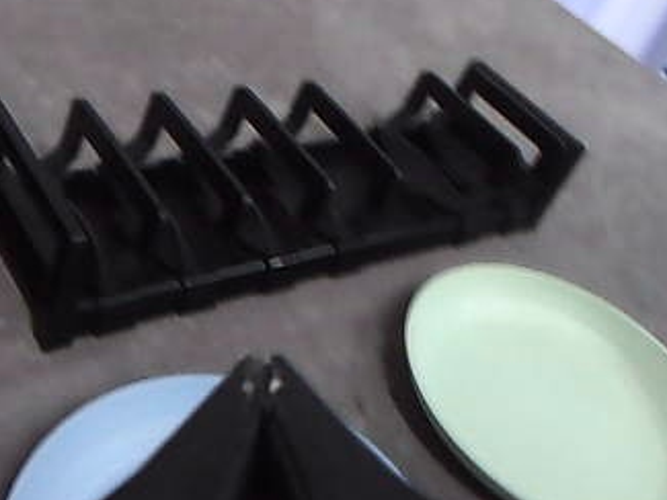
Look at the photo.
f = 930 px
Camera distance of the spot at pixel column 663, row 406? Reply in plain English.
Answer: Looking through the camera, the spot at pixel column 663, row 406 is about 604 millimetres away.
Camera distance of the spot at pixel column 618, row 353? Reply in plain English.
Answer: Looking through the camera, the spot at pixel column 618, row 353 is about 621 millimetres away.
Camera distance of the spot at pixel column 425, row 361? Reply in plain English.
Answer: Looking through the camera, the spot at pixel column 425, row 361 is about 549 millimetres away.
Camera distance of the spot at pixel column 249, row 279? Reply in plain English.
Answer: Looking through the camera, the spot at pixel column 249, row 279 is about 536 millimetres away.
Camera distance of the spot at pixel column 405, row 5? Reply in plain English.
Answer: Looking through the camera, the spot at pixel column 405, row 5 is about 951 millimetres away.
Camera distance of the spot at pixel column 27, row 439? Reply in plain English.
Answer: Looking through the camera, the spot at pixel column 27, row 439 is about 423 millimetres away.
